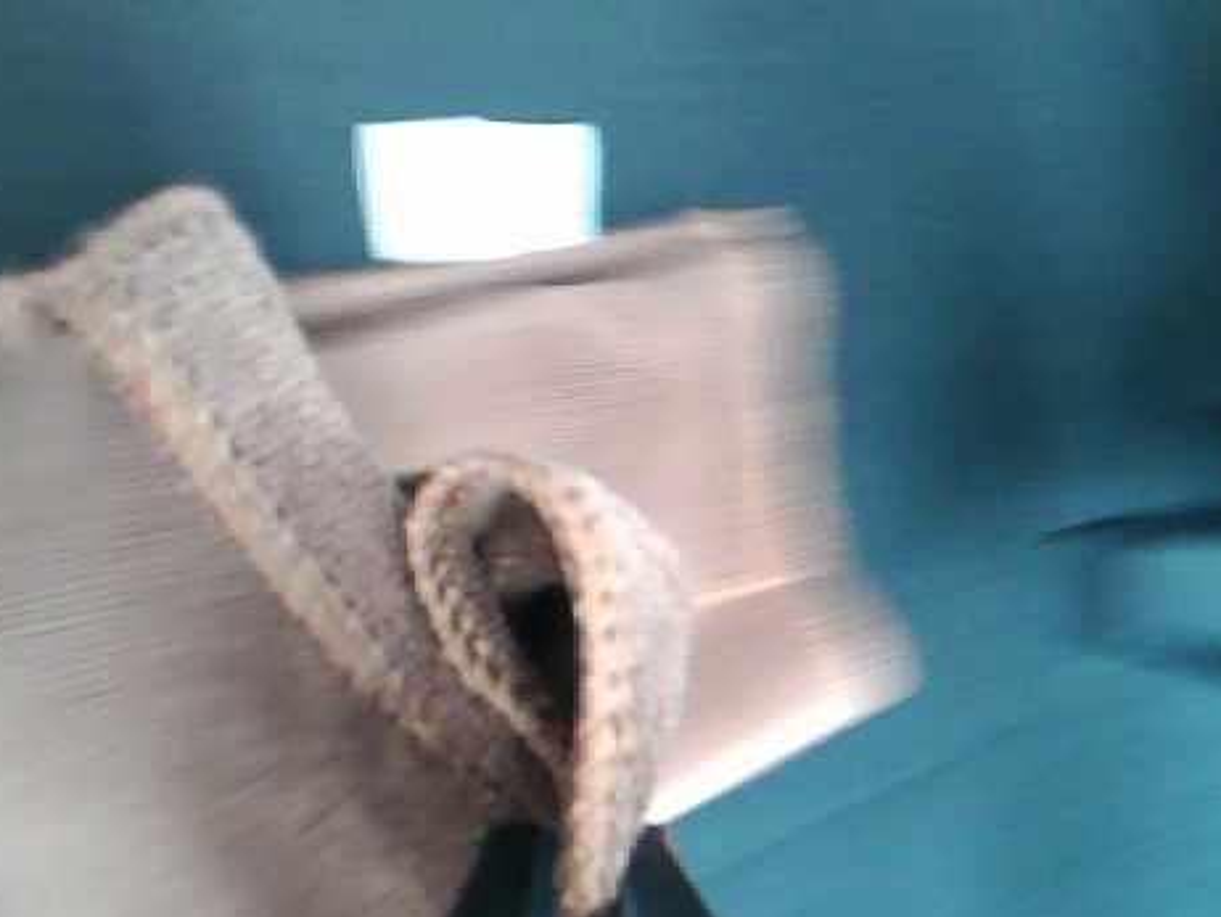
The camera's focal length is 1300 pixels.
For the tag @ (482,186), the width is 3 centimetres.
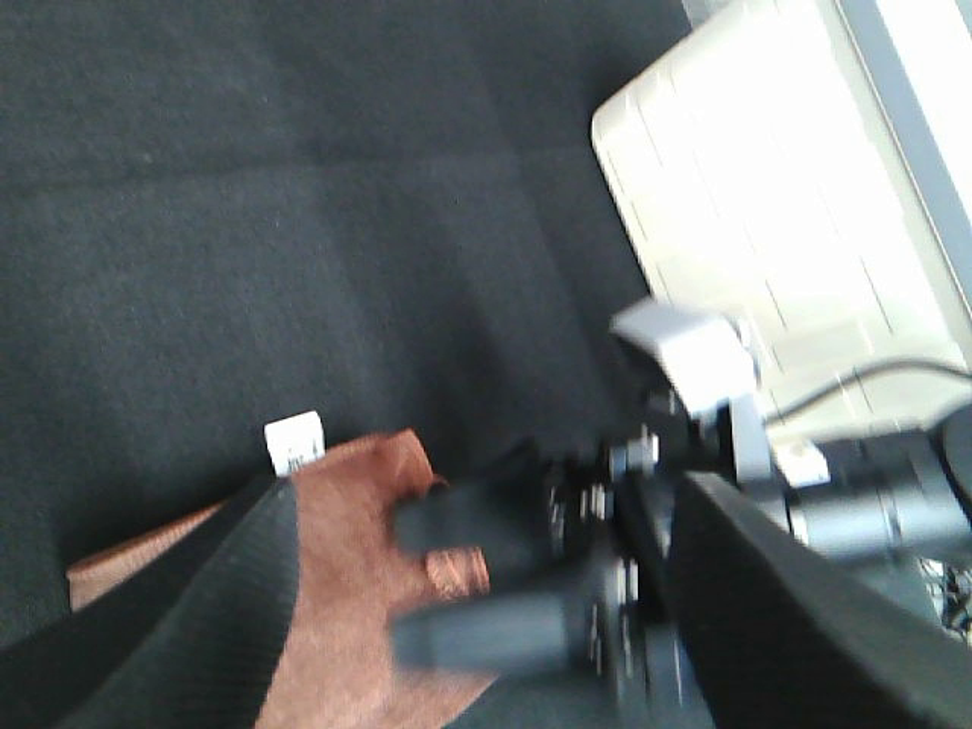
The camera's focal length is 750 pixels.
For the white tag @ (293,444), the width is 3 centimetres.
